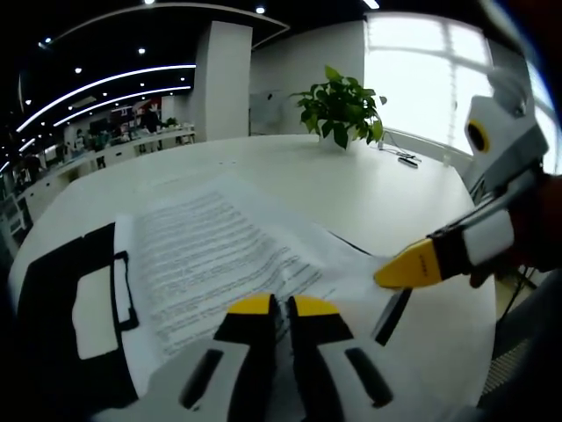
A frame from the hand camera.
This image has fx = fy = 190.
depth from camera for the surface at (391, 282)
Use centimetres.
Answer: 10.5 cm
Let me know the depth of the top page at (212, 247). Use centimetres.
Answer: 16.4 cm
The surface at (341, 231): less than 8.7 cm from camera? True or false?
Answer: False
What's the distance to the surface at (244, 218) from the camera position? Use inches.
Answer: 8.4 in
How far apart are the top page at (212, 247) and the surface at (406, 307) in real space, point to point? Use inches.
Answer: 7.2 in
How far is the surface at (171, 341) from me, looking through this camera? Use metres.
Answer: 0.078 m
